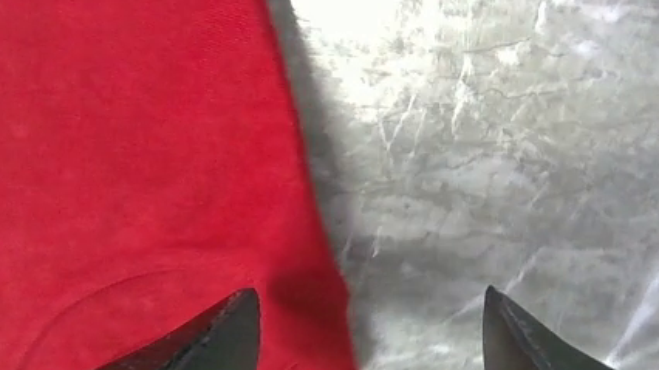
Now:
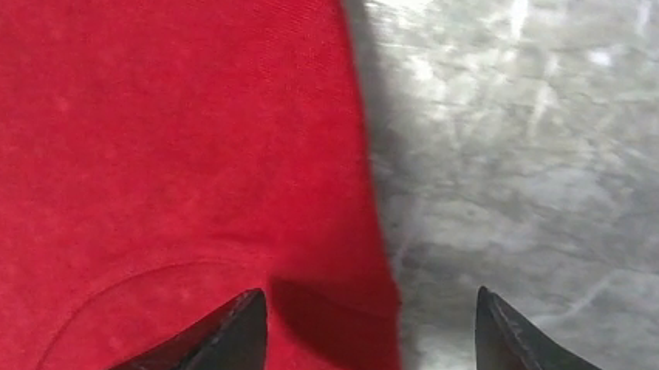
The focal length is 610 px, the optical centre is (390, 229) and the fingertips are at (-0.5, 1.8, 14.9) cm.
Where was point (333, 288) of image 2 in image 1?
[286, 286]
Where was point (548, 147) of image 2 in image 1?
[469, 140]
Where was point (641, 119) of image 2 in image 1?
[549, 109]
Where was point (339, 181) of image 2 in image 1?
[282, 185]
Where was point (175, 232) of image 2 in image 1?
[134, 245]
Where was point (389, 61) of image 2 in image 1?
[319, 71]
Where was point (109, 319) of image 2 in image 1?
[78, 333]
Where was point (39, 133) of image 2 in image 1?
out of view
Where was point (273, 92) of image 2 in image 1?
[215, 107]
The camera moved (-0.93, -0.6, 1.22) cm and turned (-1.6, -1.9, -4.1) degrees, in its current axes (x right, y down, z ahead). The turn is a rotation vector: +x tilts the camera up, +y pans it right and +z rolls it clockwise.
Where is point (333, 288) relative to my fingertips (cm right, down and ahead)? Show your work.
Match in image 1: (286, 286)
Lens distortion: small
Corrected for the turn = (286, 286) rotated by (1.6, 1.9, 4.1) degrees = (304, 262)
Shift in x = 304 − 333 = -29 px
Pixels from centre = 304 − 390 = -86 px
Depth = (focal length × move right − pixels from centre × move ahead) / shift = (610 × (-0.93) − (-86) × 1.22) / (-29) = (-567.3 − (-104.92)) / (-29) = -462.38 / (-29) = 15.9 cm
Right of the camera = (x − centre x) × depth / focal length = (333 − 390) × 15.9 / 610 = -1.5 cm
Down from the camera = (y − centre y) × depth / focal length = (288 − 229) × 15.9 / 610 = 1.5 cm
Offset = (right, down, depth) − fingertips = (-1.5, 1.5, 15.9) − (-0.5, 1.8, 14.9) = (-1.0, -0.3, 1.0) cm
Would the fingertips close on that exact spot? maybe
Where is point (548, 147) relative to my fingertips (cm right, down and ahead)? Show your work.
Match in image 1: (469, 140)
Lens distortion: small
Corrected for the turn = (469, 140) rotated by (1.6, 1.9, 4.1) degrees = (497, 129)
Shift in x = 497 − 548 = -51 px
Pixels from centre = 497 − 390 = 107 px
Depth = (focal length × move right − pixels from centre × move ahead) / shift = (610 × (-0.93) − 107 × 1.22) / (-51) = (-567.3 − 130.54) / (-51) = -697.84 / (-51) = 13.7 cm
Right of the camera = (x − centre x) × depth / focal length = (548 − 390) × 13.7 / 610 = 3.5 cm
Down from the camera = (y − centre y) × depth / focal length = (147 − 229) × 13.7 / 610 = -1.8 cm
Offset = (right, down, depth) − fingertips = (3.5, -1.8, 13.7) − (-0.5, 1.8, 14.9) = (4.0, -3.6, -1.2) cm
Would the fingertips close on that exact spot? no
